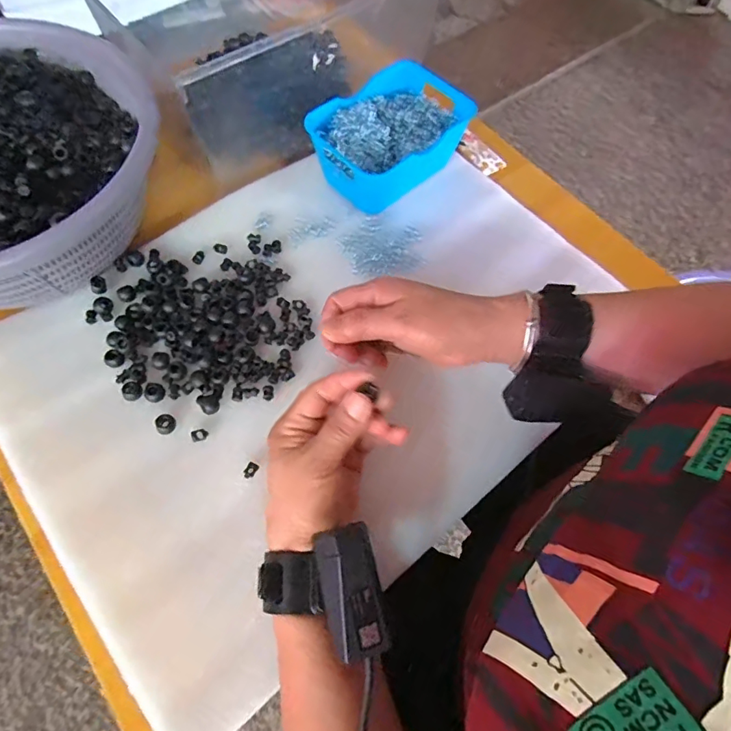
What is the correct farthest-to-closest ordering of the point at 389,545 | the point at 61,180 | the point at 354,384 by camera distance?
the point at 61,180
the point at 389,545
the point at 354,384

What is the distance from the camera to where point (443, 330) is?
335 mm

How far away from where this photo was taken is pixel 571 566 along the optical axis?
0.198 m

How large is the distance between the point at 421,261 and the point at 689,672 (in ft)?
1.237

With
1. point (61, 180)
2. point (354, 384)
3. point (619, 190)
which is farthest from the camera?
point (619, 190)

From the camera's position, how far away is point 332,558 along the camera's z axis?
0.267 m

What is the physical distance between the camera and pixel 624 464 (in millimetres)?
218

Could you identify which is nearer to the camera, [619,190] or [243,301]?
[243,301]

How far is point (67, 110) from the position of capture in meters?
0.427

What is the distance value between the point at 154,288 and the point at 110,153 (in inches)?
4.92

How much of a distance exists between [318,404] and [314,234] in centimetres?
21.3

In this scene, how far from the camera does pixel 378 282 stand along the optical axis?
35.9 centimetres

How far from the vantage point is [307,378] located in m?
0.400

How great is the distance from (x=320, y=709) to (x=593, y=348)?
0.285 meters

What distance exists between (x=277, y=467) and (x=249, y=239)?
0.246 m

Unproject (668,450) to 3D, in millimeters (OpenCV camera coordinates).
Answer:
(130, 37, 205)

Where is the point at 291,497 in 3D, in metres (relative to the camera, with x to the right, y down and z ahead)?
(-0.048, 0.085, 0.307)

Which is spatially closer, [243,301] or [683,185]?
[243,301]

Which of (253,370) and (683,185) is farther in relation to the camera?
(683,185)

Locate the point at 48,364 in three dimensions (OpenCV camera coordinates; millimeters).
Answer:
(-260, -1, 392)

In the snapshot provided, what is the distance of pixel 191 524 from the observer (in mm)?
347

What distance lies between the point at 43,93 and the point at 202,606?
447mm

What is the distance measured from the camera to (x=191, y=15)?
1508 millimetres
